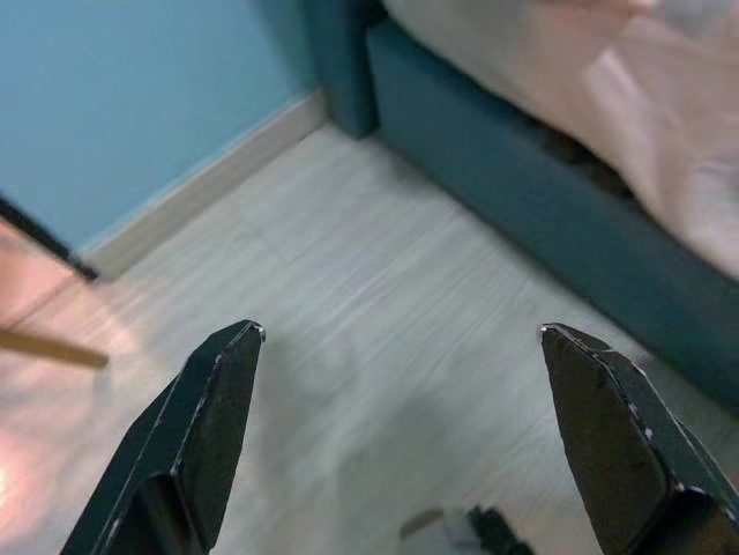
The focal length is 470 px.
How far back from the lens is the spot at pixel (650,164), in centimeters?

36.2

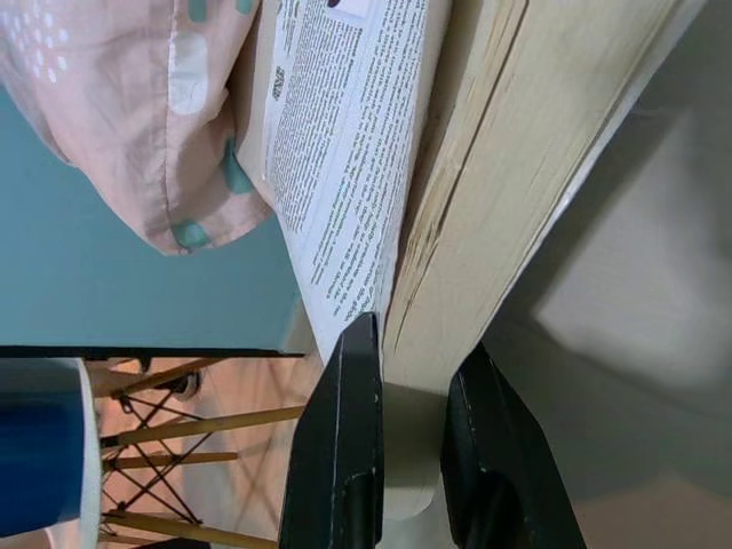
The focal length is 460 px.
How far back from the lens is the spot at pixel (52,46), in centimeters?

26.2

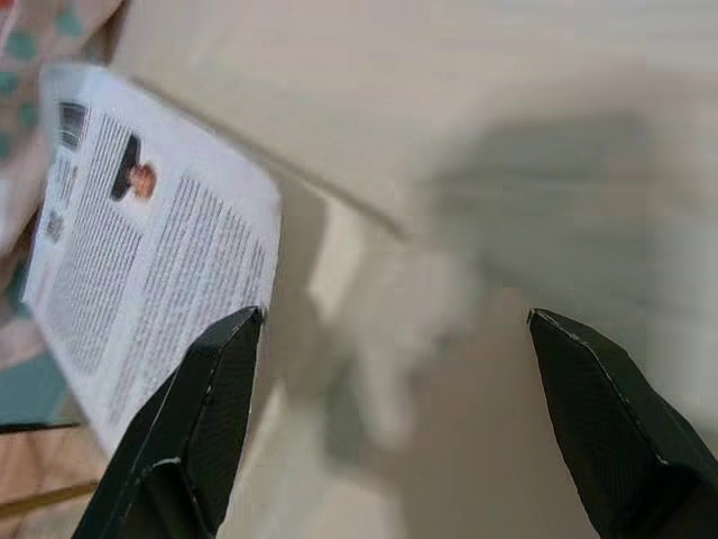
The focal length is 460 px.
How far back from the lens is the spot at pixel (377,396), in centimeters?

11.5

